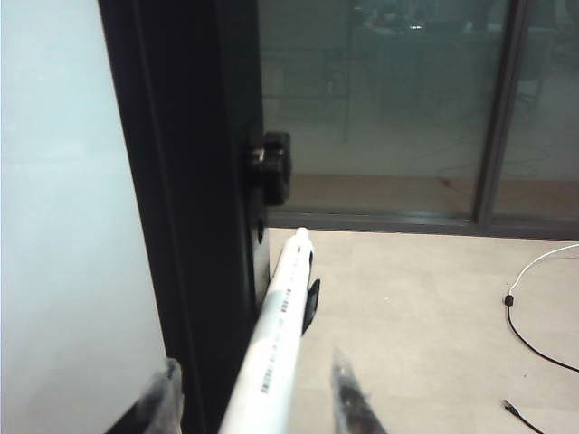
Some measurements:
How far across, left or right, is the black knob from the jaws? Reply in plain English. The horizontal offset in the image from the tool tip to the black knob is 0.1 cm to the right.
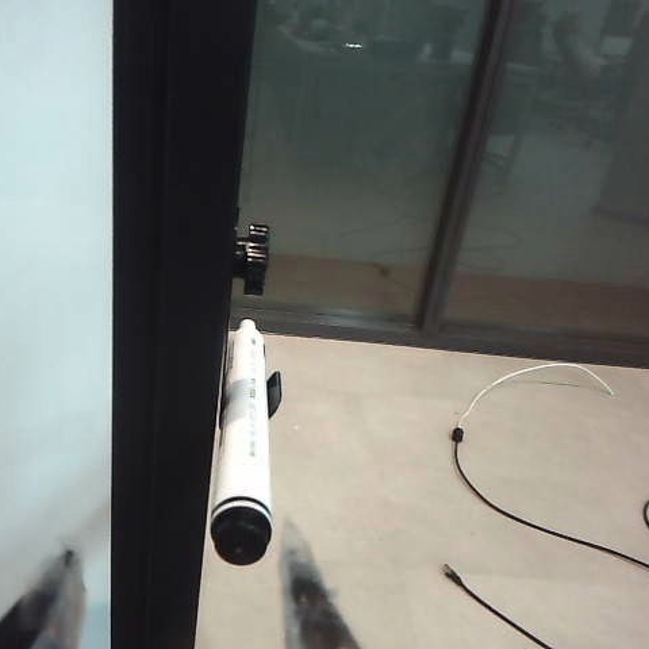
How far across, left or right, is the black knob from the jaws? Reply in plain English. The horizontal offset in the image from the tool tip to the black knob is 1.0 cm to the right.
